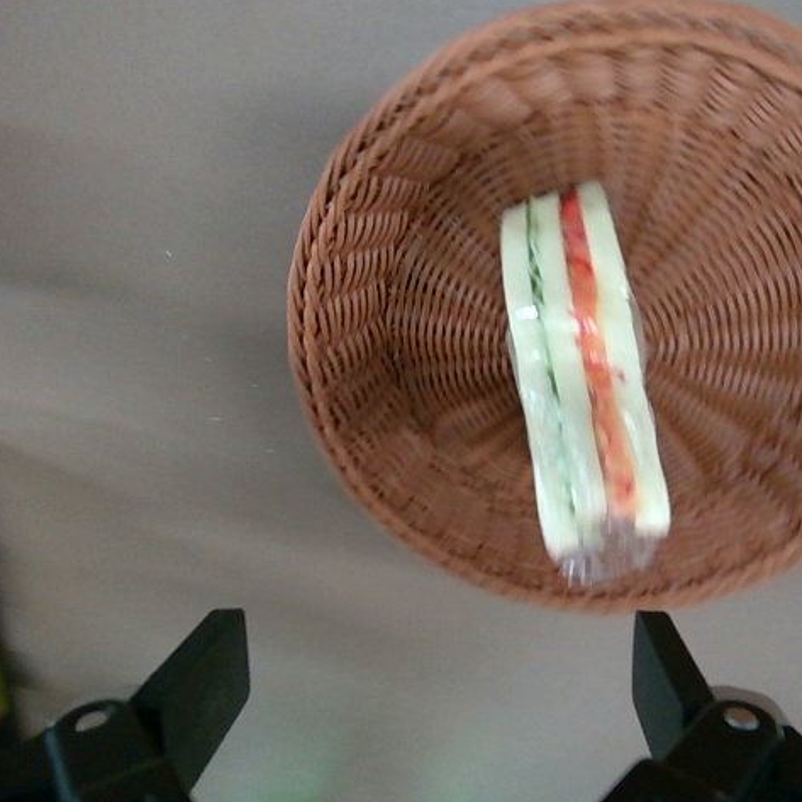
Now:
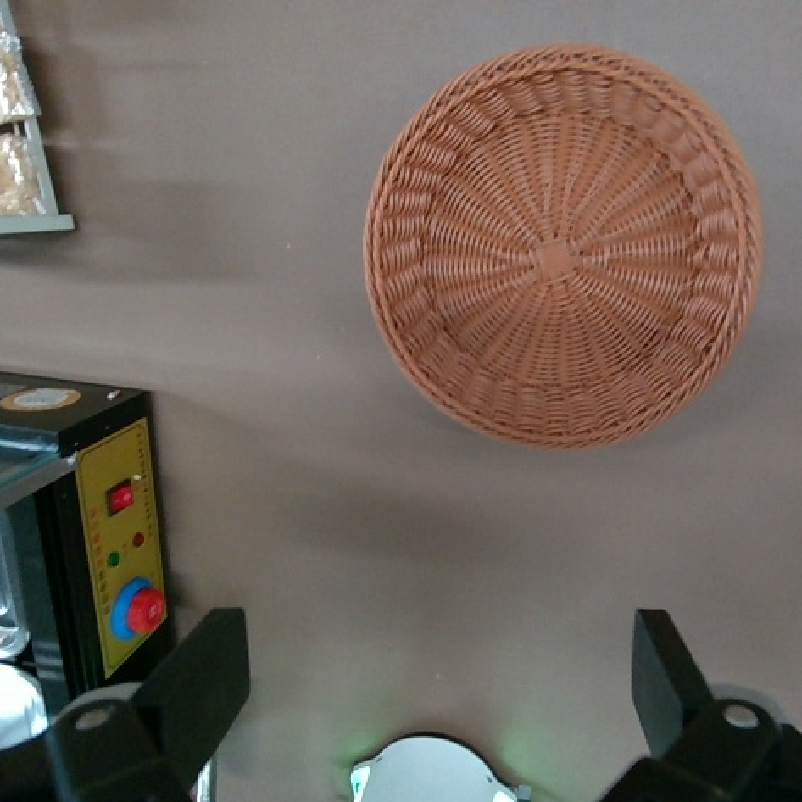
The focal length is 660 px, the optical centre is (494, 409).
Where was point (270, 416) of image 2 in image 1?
[144, 486]
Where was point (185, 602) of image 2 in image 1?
[29, 687]
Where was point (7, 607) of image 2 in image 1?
out of view
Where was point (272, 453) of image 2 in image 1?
[147, 532]
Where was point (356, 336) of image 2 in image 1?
[276, 398]
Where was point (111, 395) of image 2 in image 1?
out of view
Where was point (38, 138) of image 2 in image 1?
out of view
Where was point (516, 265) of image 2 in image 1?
hidden
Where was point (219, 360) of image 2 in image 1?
[63, 403]
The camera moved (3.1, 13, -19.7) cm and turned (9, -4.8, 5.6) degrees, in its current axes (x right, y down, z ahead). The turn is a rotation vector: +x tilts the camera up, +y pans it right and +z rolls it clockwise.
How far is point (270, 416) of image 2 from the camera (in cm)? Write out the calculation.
In image 1: (144, 486)
Lens distortion: small
Corrected for the turn = (144, 486) rotated by (-9, 4.8, -5.6) degrees = (215, 620)
Shift in y = 620 − 416 = 204 px
Pixels from centre = 620 − 409 = 211 px
Depth = (focal length × move down − pixels from centre × move ahead) / shift = (660 × 13 − 211 × (-19.7)) / 204 = (8580 − (-4156.7)) / 204 = 12736.7 / 204 = 62.4 cm
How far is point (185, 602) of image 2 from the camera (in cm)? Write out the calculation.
In image 1: (29, 687)
Lens distortion: small
Corrected for the turn = (29, 687) rotated by (-9, 4.8, -5.6) degrees = (106, 844)
Shift in y = 844 − 602 = 242 px
Pixels from centre = 844 − 409 = 435 px
Depth = (focal length × move down − pixels from centre × move ahead) / shift = (660 × 13 − 435 × (-19.7)) / 242 = (8580 − (-8569.5)) / 242 = 17149.5 / 242 = 70.9 cm
